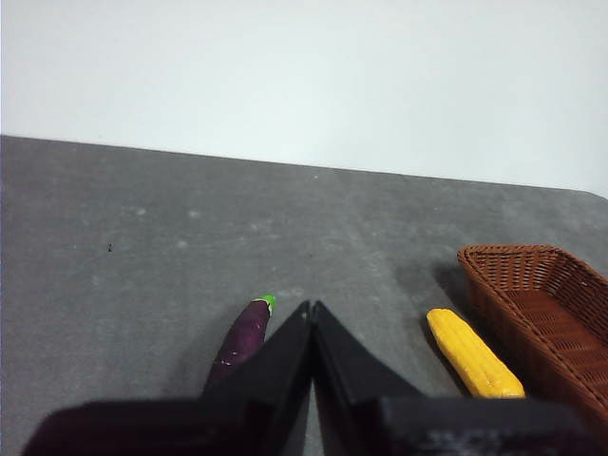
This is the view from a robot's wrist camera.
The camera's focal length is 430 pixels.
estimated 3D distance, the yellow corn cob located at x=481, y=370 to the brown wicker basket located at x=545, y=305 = 21.9 cm
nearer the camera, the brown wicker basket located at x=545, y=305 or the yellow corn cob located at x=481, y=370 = the yellow corn cob
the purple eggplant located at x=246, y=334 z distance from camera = 37.1 cm
